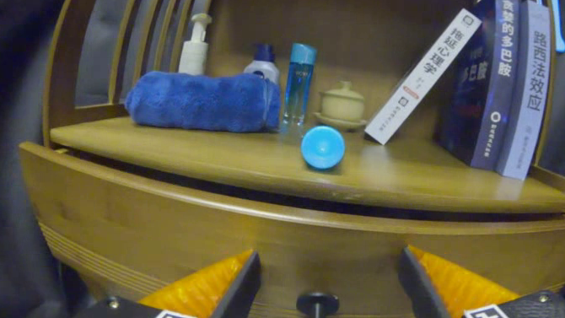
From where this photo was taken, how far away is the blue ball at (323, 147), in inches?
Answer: approximately 8 in
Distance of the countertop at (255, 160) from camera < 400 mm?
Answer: yep
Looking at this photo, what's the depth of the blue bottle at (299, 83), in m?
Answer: approximately 0.40 m
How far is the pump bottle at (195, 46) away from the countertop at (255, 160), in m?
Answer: approximately 0.30 m
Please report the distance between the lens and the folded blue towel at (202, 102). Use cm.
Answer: approximately 27 cm
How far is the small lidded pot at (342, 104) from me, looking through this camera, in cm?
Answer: approximately 38 cm
